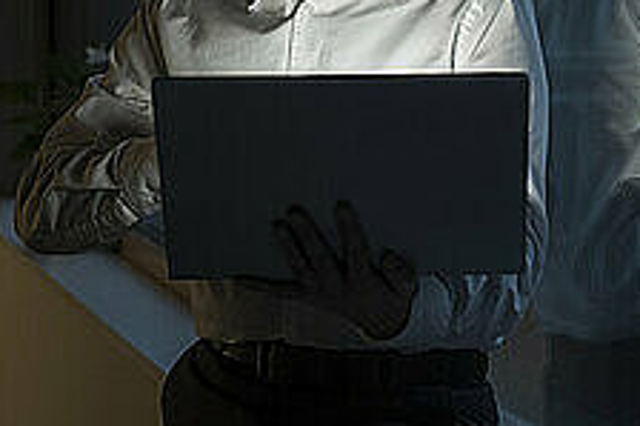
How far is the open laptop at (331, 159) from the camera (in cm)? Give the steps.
Opposite edges: (160, 185), (530, 180)
Physical span ≈ 32.7 cm
Apparent span = sqrt((530 - 160)^2 + (185 - 180)^2) = 370 px
Focal length ≈ 2090 px
Depth = focal length * physical span / apparent span = 2090 * 32.7 / 370 = 184.7 cm
